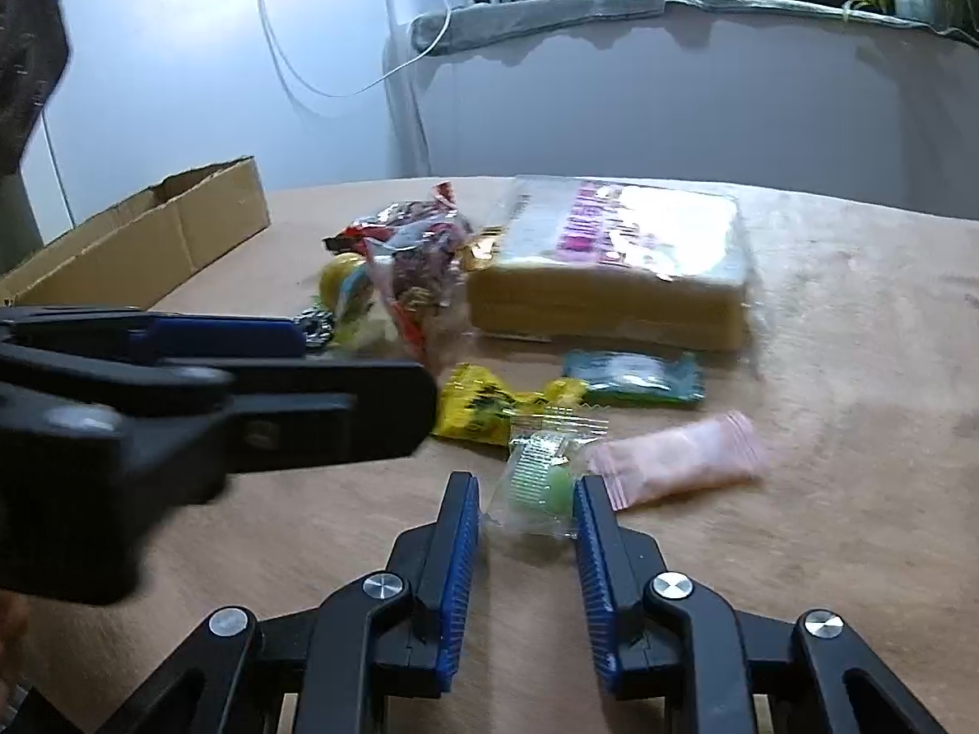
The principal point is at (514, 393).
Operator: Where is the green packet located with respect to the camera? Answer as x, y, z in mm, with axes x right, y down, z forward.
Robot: (32, 5, 164)
